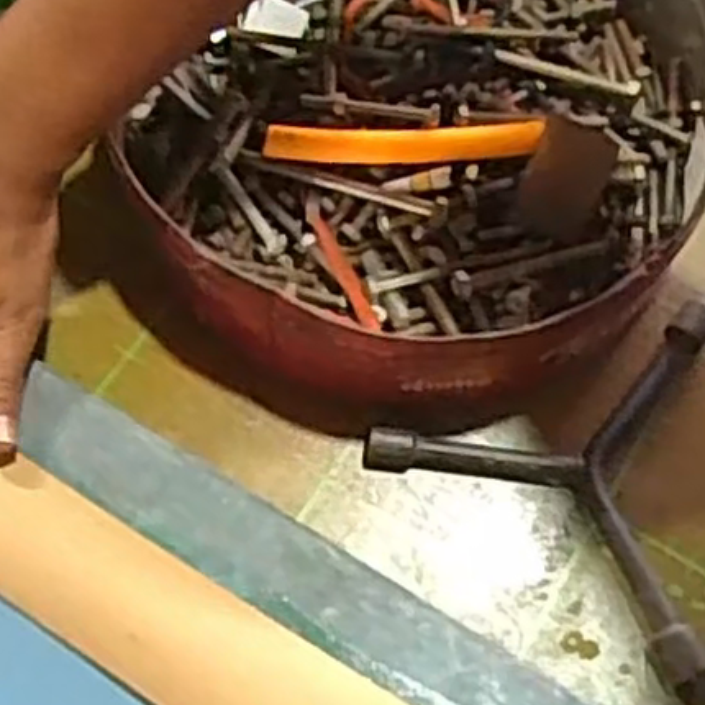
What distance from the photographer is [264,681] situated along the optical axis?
1.269 feet

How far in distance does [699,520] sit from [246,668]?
0.649 feet

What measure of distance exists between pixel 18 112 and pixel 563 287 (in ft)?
0.79

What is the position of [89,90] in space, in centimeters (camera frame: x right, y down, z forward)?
(-9.3, -9.2, 38.9)

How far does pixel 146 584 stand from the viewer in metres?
0.40

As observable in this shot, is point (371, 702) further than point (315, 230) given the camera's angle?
No

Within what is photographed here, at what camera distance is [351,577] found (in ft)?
1.37

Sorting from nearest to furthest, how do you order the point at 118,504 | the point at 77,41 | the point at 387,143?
1. the point at 77,41
2. the point at 118,504
3. the point at 387,143

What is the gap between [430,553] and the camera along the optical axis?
0.45 meters

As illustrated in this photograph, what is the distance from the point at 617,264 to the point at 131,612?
10.04 inches

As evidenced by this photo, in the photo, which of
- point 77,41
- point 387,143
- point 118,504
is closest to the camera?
point 77,41

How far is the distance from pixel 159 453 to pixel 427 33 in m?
0.23

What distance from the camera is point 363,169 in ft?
1.59

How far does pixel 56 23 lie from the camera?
0.38 metres

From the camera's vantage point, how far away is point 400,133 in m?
0.48

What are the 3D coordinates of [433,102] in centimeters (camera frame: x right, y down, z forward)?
(3.6, -11.2, 49.7)

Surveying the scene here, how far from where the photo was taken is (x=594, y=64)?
0.52 metres

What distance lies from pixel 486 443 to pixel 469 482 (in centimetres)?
1.9

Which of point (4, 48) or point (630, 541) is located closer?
point (4, 48)

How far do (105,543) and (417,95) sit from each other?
0.24 metres

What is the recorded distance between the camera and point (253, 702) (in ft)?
1.26

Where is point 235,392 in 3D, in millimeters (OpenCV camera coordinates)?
(-50, 17, 476)
